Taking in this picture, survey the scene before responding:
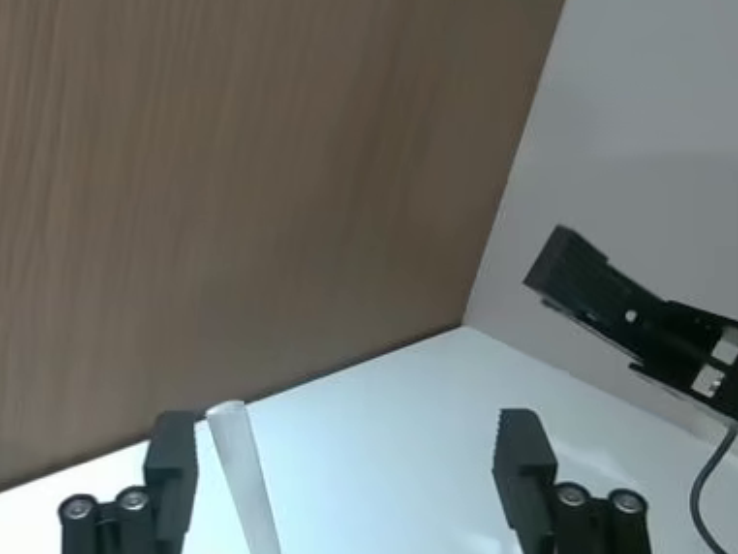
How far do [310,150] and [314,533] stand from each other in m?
0.247

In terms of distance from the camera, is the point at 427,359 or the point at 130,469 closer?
the point at 130,469

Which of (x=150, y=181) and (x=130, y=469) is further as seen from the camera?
(x=130, y=469)

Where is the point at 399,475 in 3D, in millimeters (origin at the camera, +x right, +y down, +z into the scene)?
(22, 143, 552)

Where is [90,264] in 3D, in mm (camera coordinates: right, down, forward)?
(-151, -7, 402)

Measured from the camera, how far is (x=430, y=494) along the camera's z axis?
0.540 m

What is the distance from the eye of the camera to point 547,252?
21.0 cm

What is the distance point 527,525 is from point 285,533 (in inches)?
12.44

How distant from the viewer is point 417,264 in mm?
720

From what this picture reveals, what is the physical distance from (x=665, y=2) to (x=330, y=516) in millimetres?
543

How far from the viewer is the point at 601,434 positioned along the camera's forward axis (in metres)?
0.712

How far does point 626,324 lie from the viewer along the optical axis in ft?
0.740

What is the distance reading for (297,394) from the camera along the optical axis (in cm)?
61.3

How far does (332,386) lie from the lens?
0.643m

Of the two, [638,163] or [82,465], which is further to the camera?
[638,163]

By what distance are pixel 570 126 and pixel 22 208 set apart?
565 mm

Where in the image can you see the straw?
(245, 491)

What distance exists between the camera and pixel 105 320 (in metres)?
0.429
